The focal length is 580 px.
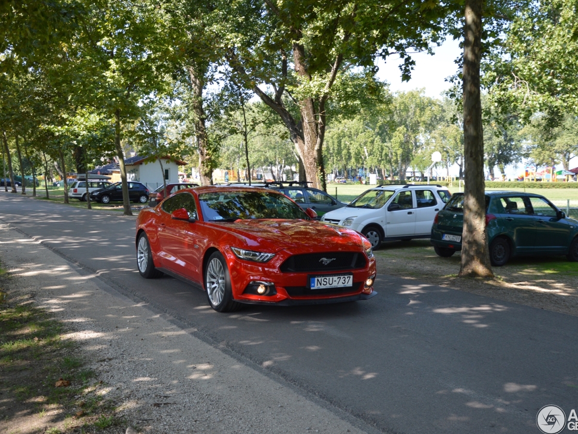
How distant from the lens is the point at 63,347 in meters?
5.82

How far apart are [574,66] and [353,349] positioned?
17.1m

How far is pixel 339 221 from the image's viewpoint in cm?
1474

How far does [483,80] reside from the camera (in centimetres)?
2065

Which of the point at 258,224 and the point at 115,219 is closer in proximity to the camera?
the point at 258,224

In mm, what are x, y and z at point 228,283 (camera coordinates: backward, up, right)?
(-7005, -803, -737)

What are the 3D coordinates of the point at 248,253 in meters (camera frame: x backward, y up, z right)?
(-6.88, -0.43, -0.48)

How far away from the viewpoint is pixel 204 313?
7.27 meters

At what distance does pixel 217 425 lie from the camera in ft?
13.0

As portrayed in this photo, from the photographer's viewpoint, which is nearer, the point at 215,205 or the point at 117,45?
the point at 215,205

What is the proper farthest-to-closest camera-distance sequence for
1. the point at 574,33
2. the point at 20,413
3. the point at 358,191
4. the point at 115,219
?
the point at 358,191 > the point at 115,219 > the point at 574,33 > the point at 20,413

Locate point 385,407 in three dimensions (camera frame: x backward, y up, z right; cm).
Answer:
(-428, -141, 71)

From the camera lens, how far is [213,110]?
111 ft

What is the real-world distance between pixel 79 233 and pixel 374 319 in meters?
13.2

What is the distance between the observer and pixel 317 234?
23.9 ft

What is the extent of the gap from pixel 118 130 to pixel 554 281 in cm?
2144

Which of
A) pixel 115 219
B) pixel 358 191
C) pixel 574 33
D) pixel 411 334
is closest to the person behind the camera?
pixel 411 334

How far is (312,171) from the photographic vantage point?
2466cm

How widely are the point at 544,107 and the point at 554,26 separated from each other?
2887mm

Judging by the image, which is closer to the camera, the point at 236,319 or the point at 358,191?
the point at 236,319

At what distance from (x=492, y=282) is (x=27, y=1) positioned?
8.95 meters

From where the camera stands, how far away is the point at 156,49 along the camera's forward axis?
2531 centimetres

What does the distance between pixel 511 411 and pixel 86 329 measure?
14.9 ft
